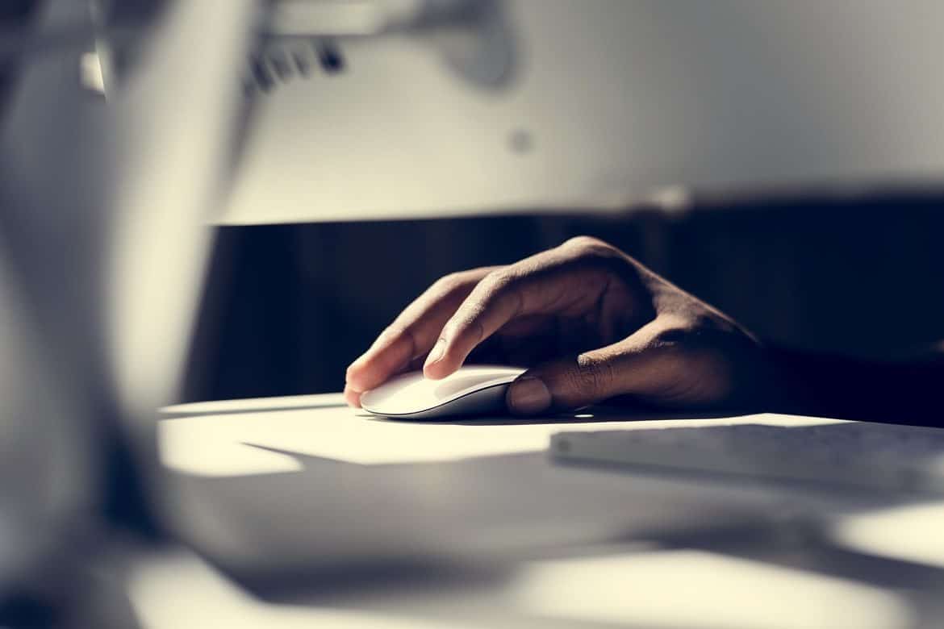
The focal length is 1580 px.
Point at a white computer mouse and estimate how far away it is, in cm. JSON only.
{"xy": [444, 393], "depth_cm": 75.6}
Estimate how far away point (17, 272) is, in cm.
44.5
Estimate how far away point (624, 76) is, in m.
0.668
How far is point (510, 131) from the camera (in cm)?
68.5
